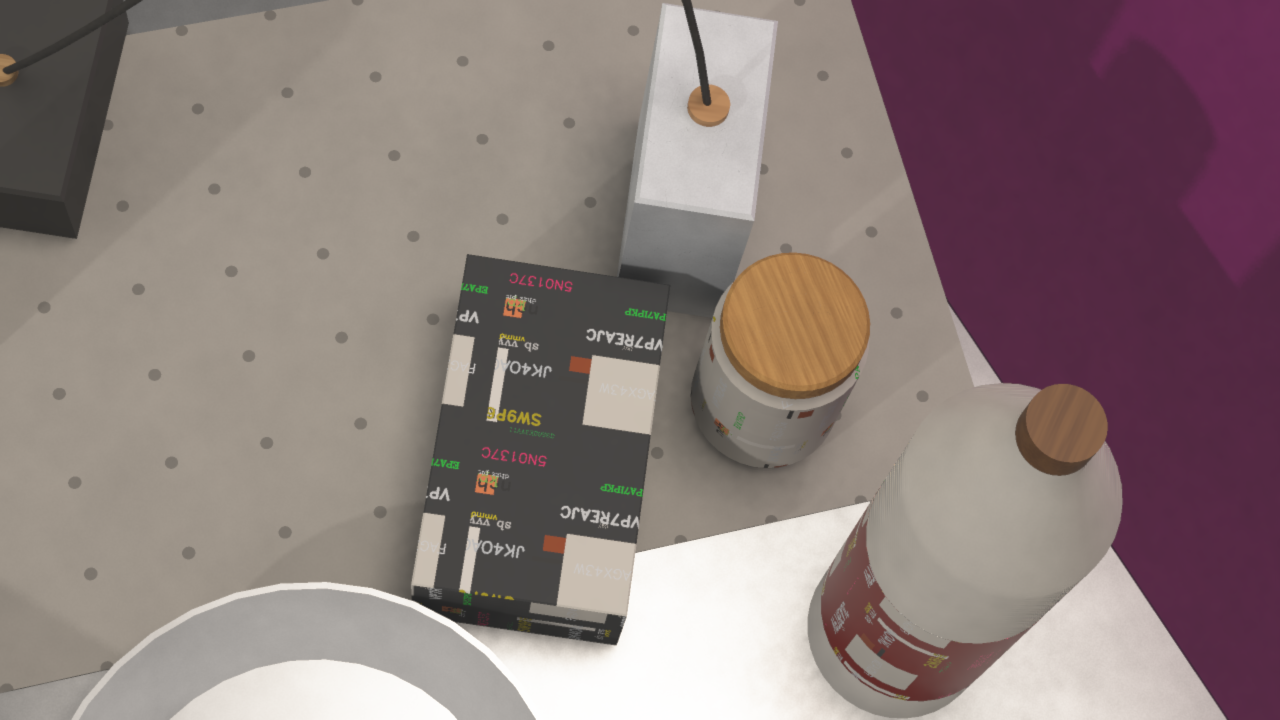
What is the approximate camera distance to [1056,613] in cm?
110.3

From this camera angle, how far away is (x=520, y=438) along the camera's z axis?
3.429ft

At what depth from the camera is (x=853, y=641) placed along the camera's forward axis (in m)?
1.01

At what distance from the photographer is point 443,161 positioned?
1.16m

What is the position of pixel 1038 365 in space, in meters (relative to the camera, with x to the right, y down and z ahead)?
(0.281, 0.004, 1.566)

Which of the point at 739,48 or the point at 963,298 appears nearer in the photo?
the point at 739,48

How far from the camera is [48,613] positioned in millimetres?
1055

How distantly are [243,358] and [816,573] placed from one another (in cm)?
30.4

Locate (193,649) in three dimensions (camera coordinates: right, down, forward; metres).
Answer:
(-0.206, 0.134, 1.028)

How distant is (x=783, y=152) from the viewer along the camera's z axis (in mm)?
1177

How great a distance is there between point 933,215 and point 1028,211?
0.477 ft

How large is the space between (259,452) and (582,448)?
6.56 inches

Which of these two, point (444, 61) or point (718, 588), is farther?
point (444, 61)

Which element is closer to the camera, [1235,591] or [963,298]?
[1235,591]

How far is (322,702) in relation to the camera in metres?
1.05

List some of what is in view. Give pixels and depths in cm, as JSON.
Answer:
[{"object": "box", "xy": [541, 450], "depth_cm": 104.4}]

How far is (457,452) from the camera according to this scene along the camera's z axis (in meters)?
1.04

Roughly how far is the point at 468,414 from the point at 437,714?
0.469ft
